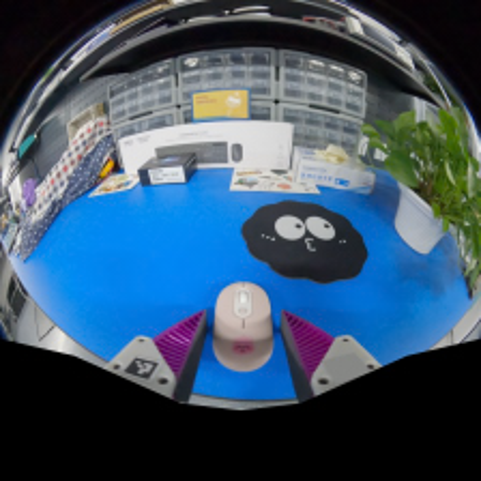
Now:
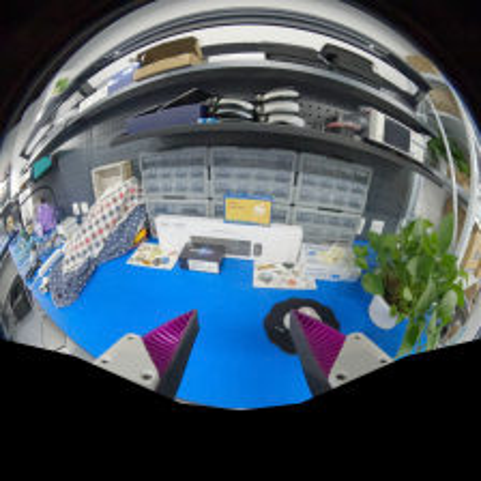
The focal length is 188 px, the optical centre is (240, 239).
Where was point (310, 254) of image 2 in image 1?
[306, 153]
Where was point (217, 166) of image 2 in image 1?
[185, 71]
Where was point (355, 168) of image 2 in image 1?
[345, 68]
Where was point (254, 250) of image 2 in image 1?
[232, 153]
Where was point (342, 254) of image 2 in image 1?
[347, 158]
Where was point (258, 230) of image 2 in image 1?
[235, 126]
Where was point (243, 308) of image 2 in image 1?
[214, 213]
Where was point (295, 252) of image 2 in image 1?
[286, 154]
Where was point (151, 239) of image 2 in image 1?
[119, 171]
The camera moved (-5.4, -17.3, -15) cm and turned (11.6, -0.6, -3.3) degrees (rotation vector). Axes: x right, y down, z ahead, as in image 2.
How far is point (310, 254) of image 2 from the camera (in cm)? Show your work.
Same point in image 1: (306, 153)
Lens distortion: too large to triangulate
Depth ≈ 61.2 cm
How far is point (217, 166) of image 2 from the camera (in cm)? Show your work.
Same point in image 1: (185, 71)
Lens distortion: too large to triangulate
Depth ≈ 59.7 cm
